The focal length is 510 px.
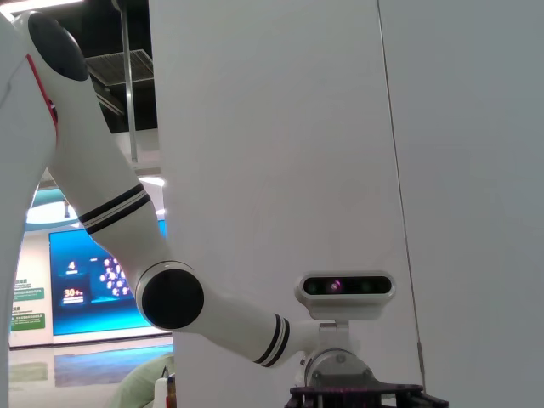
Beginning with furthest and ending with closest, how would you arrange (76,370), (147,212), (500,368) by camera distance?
(76,370) > (500,368) > (147,212)

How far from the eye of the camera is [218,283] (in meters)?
0.808

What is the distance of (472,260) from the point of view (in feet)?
2.496

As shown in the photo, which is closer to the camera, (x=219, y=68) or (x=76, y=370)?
(x=219, y=68)

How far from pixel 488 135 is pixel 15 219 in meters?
0.671

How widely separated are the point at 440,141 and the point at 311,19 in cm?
29.4

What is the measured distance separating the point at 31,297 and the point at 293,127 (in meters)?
4.462

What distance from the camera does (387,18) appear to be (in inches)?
33.05

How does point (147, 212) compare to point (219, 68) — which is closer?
point (147, 212)

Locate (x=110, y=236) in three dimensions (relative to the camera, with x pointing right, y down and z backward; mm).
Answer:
(-160, 29, -494)

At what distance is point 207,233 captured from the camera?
32.42 inches

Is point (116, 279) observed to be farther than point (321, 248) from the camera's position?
Yes

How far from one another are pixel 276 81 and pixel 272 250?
280mm

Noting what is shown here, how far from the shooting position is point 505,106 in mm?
789

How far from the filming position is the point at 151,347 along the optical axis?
4.388m

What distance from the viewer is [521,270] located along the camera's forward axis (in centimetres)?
74.9

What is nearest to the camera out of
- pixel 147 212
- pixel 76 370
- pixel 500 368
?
pixel 147 212

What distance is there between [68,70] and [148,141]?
3.353 m

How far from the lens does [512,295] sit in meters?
0.746

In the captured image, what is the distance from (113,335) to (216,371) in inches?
156.99

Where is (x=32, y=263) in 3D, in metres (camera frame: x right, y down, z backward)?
(-2.190, 0.509, -4.641)

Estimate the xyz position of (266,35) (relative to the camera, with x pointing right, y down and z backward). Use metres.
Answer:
(-0.019, -0.287, -0.868)

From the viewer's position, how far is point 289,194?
0.816m
